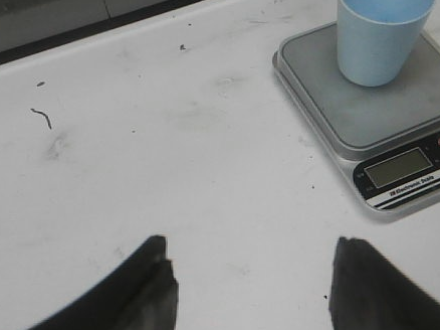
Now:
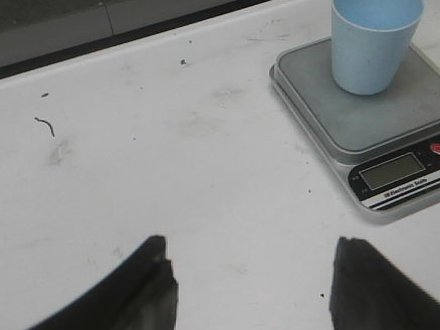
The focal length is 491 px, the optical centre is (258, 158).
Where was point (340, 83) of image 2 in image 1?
[345, 73]
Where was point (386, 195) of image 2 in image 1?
[391, 193]
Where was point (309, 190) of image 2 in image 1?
[313, 186]
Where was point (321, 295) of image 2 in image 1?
[325, 296]
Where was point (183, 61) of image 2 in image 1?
[182, 47]
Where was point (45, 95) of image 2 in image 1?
[41, 84]
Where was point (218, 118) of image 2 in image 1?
[219, 108]
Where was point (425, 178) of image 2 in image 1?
[432, 175]
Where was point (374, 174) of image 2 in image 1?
[379, 171]
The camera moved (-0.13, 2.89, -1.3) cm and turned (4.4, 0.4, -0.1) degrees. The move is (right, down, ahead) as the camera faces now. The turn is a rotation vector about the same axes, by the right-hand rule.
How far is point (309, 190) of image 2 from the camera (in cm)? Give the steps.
Same point in image 1: (313, 186)
Lens distortion: small
Without the rotation = (313, 186) rotated by (-4.4, -0.4, 0.1) degrees = (310, 224)
Parallax in y = 224 - 190 = 34 px
Pixels from centre = 224 - 158 = 66 px
Depth = (focal length * move down - pixels from centre * move ahead) / parallax = (491 * 2.89 - 66 * (-1.3)) / 34 = (1418.99 - (-85.8)) / 34 = 1504.79 / 34 = 44.3 cm
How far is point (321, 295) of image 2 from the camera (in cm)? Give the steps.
Same point in image 1: (325, 296)
Lens distortion: small
Without the rotation = (325, 296) rotated by (-4.4, -0.4, 0.1) degrees = (323, 338)
Parallax in y = 338 - 295 = 43 px
Pixels from centre = 338 - 158 = 180 px
Depth = (focal length * move down - pixels from centre * move ahead) / parallax = (491 * 2.89 - 180 * (-1.3)) / 43 = (1418.99 - (-234)) / 43 = 1652.99 / 43 = 38.4 cm
